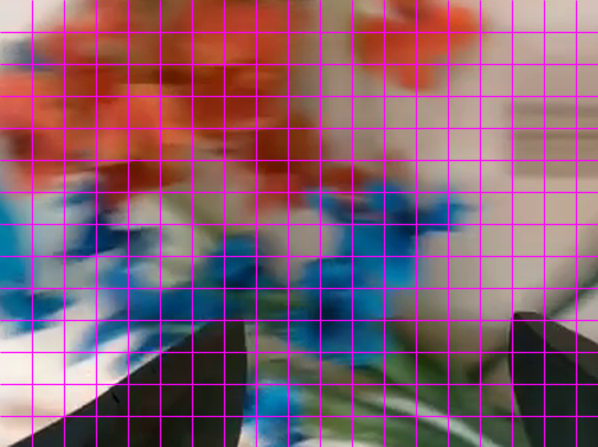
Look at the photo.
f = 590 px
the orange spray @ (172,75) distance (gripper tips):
12.5 cm
